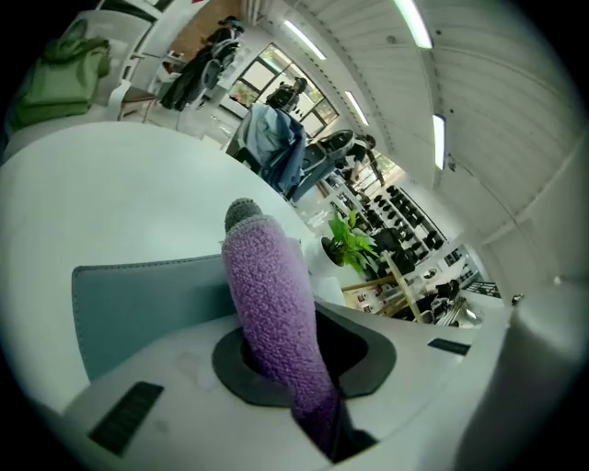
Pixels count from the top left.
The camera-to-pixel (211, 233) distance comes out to 12.9 centimetres.
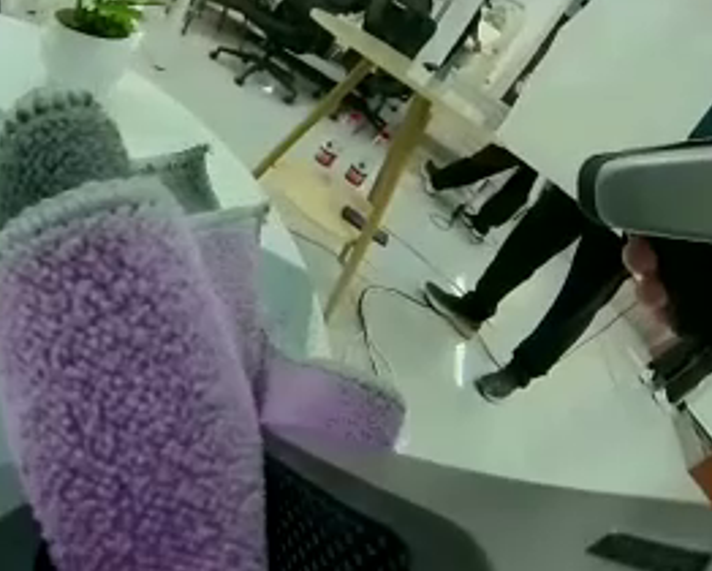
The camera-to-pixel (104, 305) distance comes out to 4.5 centimetres.
